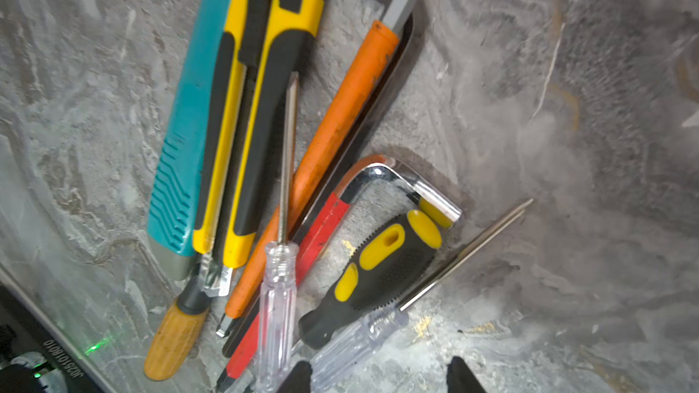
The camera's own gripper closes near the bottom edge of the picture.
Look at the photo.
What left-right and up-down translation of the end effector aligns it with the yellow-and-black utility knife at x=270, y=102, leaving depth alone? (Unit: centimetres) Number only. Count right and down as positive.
(-4.2, -7.5)

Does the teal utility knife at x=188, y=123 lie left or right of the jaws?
left

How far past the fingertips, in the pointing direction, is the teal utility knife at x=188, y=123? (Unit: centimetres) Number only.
8.5

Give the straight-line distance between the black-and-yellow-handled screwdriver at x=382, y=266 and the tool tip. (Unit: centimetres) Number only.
3.6

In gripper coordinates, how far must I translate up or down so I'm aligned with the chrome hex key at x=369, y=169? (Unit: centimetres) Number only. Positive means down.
-5.0

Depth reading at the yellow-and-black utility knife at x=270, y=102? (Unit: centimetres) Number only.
12.0

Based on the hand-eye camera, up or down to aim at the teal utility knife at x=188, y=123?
up

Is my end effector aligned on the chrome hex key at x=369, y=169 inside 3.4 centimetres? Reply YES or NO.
NO.

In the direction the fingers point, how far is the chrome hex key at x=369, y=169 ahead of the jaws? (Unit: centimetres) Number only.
5.6

